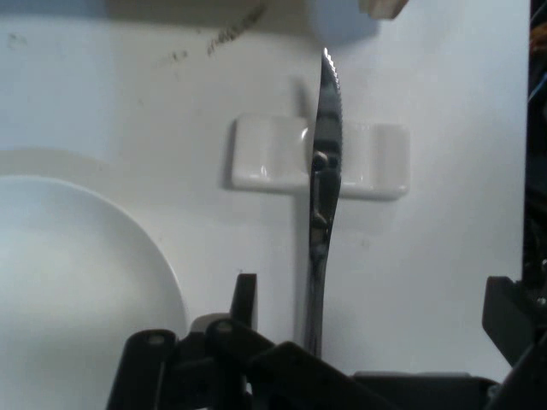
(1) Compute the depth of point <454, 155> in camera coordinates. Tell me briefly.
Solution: 31.1 cm or so.
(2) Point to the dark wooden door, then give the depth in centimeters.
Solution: I don't see the dark wooden door anywhere in the frame.
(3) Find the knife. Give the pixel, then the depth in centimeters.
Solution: <324, 171>, 28.5 cm
